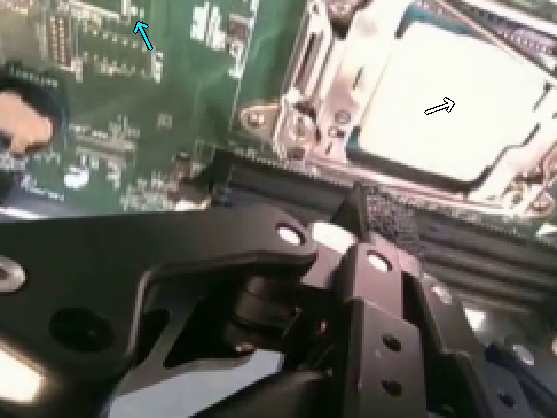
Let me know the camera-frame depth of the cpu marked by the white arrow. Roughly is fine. 15 cm, roughly.
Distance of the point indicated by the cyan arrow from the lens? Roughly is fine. Depth: 16 cm.
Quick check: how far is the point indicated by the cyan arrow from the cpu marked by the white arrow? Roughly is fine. Roughly 8 cm.
